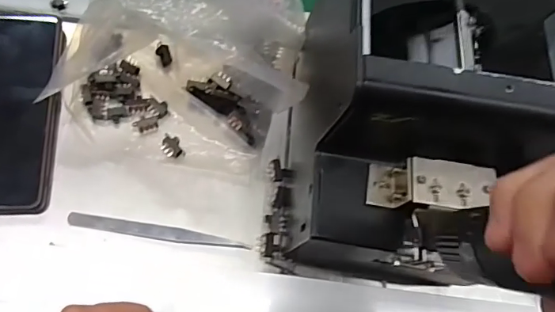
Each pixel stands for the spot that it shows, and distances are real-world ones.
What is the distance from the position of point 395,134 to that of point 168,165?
0.16 meters

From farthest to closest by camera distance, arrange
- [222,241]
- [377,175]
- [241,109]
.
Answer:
[241,109] > [222,241] > [377,175]

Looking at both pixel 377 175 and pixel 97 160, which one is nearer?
pixel 377 175

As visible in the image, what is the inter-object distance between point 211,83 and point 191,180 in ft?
0.26

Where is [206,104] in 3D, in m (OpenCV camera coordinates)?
(-0.058, -0.041, 0.355)

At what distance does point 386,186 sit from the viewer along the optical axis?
27.6 cm

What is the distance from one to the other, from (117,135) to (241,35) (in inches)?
5.06

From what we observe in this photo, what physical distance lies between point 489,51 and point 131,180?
0.855 feet

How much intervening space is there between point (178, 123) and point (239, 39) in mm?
84

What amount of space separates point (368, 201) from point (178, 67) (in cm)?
18.8

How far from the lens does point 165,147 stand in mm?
336

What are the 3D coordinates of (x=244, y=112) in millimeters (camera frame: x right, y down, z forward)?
(-28, -34, 354)

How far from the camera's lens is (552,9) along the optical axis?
0.934ft

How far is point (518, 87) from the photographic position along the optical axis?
237 millimetres

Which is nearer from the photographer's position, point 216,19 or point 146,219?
point 216,19

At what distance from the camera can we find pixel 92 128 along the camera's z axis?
33.3cm

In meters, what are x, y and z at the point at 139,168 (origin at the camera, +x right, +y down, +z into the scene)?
(-0.106, 0.010, 0.332)

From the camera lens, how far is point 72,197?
31.6 centimetres

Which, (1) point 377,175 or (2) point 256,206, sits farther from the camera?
(2) point 256,206

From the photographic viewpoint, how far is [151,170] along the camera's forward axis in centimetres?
33.4

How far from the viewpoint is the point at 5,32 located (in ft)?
1.09

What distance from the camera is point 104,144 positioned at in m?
0.33

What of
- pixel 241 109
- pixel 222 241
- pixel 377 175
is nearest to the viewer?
pixel 377 175
